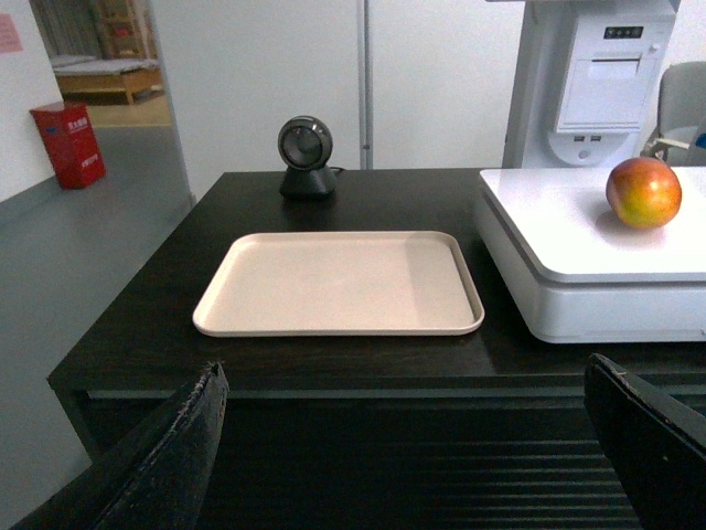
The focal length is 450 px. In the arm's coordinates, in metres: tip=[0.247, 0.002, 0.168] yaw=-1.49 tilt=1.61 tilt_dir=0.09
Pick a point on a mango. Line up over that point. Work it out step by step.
Mango: at (642, 191)
Where the gripper would land: below the image
Error right in the image ≈ 0.253 m
Error up in the image ≈ 0.323 m
Image right, in the arm's axes = (cos(yaw), sin(yaw)) = (cos(-1.49), sin(-1.49)) = (0.081, -0.997)
Image up, in the arm's axes = (-sin(yaw), cos(yaw)) = (0.997, 0.081)
Move = error right × image right + error up × image up = 0.253 × (0.081, -0.997) + 0.323 × (0.997, 0.081) = (0.343, -0.226) m
New position = tip + move = (0.247, 0.002) + (0.343, -0.226) = (0.590, -0.224) m
Length of the move = √(0.343² + (-0.226)²) = 0.411 m
Already lined up (within 0.02 m)? 0.411 ≥ 0.02, so no
